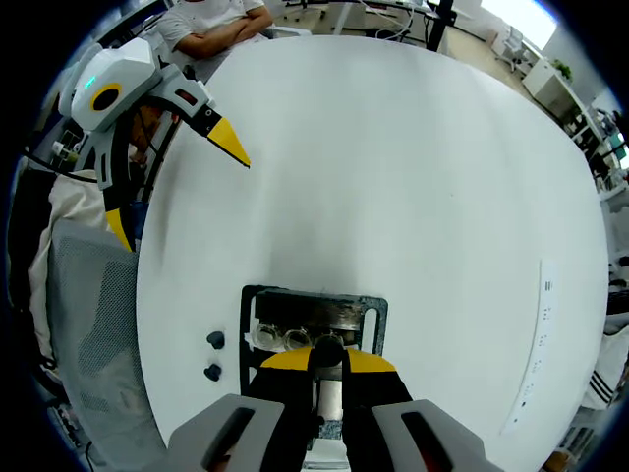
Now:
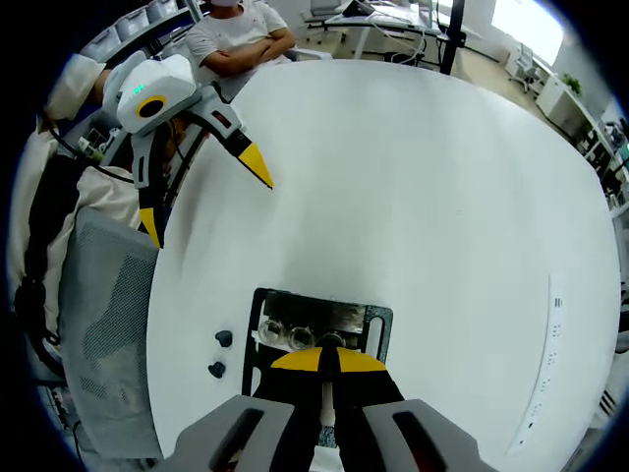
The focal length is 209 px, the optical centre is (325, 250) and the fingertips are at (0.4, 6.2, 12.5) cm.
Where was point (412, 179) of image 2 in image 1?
[400, 159]
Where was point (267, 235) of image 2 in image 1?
[248, 224]
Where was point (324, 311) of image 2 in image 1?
[317, 308]
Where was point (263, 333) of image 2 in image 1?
[257, 338]
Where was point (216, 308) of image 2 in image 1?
[203, 307]
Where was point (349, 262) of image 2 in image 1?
[337, 250]
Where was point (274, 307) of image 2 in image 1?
[265, 307]
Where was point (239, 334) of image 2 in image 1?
[231, 335]
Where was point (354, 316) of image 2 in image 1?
[349, 313]
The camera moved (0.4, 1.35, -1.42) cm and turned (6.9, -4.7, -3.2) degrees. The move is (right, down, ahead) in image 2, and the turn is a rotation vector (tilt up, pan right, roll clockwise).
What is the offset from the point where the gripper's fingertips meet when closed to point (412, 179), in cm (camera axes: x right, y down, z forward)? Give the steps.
In image 1: (400, 159)
Lens distortion: too large to triangulate
Estimated depth ≈ 22.4 cm
Right of the camera ≈ 10.4 cm
Down from the camera ≈ -8.5 cm
From the fingertips = (right, down, depth) − fingertips = (10.4, -8.5, 22.4) − (0.4, 6.2, 12.5) = (10.0, -14.7, 9.9) cm
Between the fingers? no
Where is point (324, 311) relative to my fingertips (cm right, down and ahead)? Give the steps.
In image 1: (317, 308)
Lens distortion: small
Corrected for the turn = (317, 308) rotated by (-6.9, 4.7, 3.2) degrees = (330, 336)
Parallax in y = 336 − 311 = 25 px
Pixels from centre = 336 − 250 = 86 px
Depth = (focal length × move down − pixels from centre × move ahead) ÷ parallax = (209 × 1.35 − 86 × (-1.42)) ÷ 25 = (282.15 − (-122.12)) ÷ 25 = 404.27 ÷ 25 = 16.2 cm
Right of the camera ≈ 0.0 cm
Down from the camera ≈ 4.9 cm
From the fingertips = (right, down, depth) − fingertips = (0.0, 4.9, 16.2) − (0.4, 6.2, 12.5) = (-0.4, -1.3, 3.7) cm
Between the fingers? no
